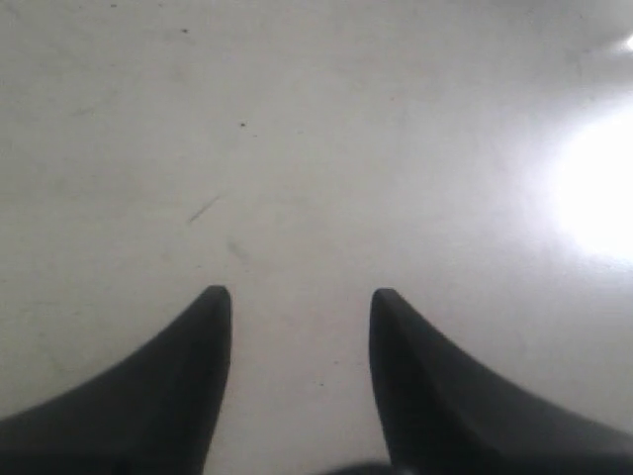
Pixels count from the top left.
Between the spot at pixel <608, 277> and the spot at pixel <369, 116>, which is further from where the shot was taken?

The spot at pixel <608, 277>

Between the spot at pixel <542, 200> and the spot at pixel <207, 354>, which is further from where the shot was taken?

The spot at pixel <542, 200>

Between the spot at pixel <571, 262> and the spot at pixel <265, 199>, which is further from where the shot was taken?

The spot at pixel <571, 262>

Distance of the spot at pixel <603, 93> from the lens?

37.3 centimeters

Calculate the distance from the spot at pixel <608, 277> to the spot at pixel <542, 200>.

8.8 centimeters

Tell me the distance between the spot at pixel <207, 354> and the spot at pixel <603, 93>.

38.8 centimeters

